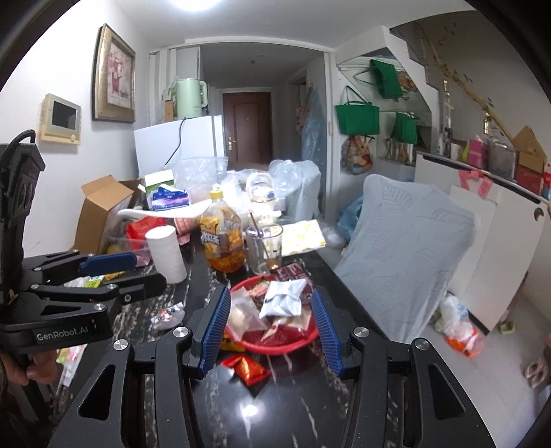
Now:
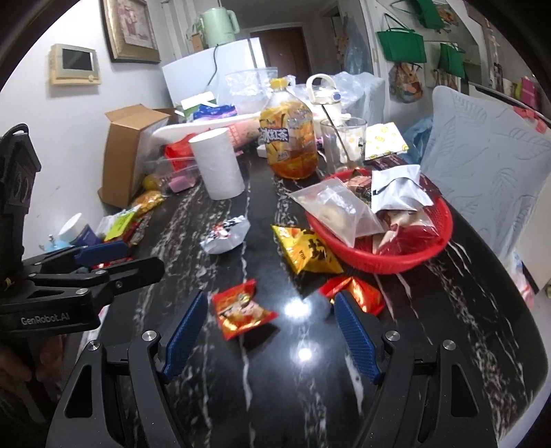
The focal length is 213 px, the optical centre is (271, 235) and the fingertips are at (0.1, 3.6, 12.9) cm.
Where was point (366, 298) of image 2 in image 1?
[250, 370]
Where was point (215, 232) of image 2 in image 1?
[161, 314]
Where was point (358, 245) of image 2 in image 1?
[251, 335]
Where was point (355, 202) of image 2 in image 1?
[249, 309]
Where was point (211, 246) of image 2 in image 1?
[158, 324]
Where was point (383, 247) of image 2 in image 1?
[266, 339]
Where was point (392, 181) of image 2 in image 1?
[276, 295]
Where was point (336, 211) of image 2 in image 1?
[236, 313]
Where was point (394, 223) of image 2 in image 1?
[274, 324]
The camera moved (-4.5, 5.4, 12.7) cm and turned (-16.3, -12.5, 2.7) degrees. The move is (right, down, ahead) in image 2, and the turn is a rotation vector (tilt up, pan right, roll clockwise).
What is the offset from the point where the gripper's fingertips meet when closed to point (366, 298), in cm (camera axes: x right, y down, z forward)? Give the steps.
In image 1: (250, 370)
Lens distortion: too large to triangulate
Depth ≈ 16.5 cm
Right of the camera ≈ 8.3 cm
Down from the camera ≈ 5.4 cm
Offset = (right, down, depth) - fingertips = (8.3, 5.4, 16.5) - (0.1, 3.6, 12.9) = (8.2, 1.8, 3.6) cm
Would the fingertips close on that exact spot? no
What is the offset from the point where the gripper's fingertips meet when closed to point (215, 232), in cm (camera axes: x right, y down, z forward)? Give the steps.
In image 1: (161, 314)
Lens distortion: too large to triangulate
Depth ≈ 28.1 cm
Right of the camera ≈ -7.6 cm
Down from the camera ≈ -0.4 cm
Offset = (right, down, depth) - fingertips = (-7.6, -0.4, 28.1) - (0.1, 3.6, 12.9) = (-7.7, -4.0, 15.2) cm
Would the fingertips close on that exact spot? no
